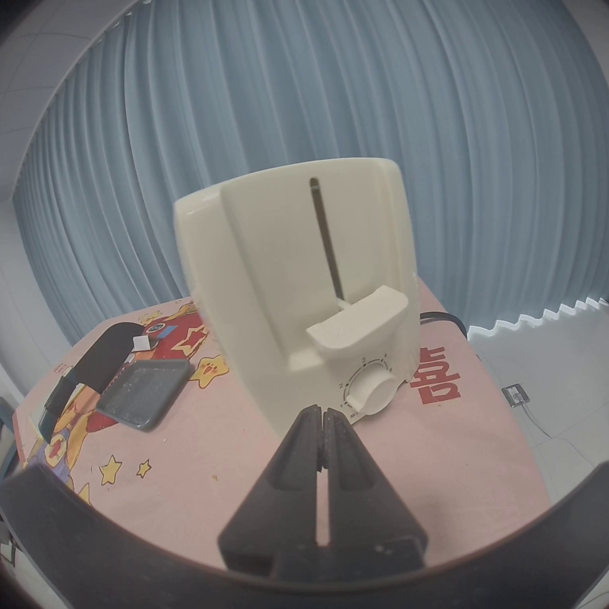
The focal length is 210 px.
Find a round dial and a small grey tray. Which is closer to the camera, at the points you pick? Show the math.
Round dial: pixel (373, 387), depth ≈ 11.0 cm
Small grey tray: pixel (148, 385), depth ≈ 21.2 cm
Depths: 11.0 < 21.2
Closer to the camera: round dial
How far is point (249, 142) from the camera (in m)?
0.711
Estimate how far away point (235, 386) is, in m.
0.199
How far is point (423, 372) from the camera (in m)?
0.164
